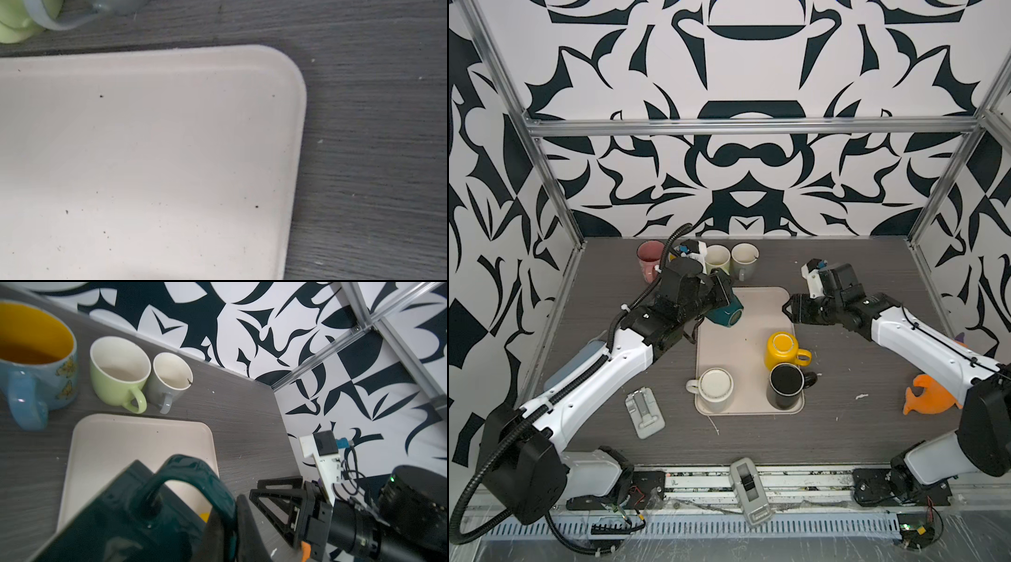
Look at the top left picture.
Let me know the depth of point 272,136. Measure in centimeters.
25.0 cm
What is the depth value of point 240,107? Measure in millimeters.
259 mm
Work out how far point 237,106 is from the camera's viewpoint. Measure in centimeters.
25.9 cm
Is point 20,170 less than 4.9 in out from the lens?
No
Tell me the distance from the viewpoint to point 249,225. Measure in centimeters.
23.6 cm
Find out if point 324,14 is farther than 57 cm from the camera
No
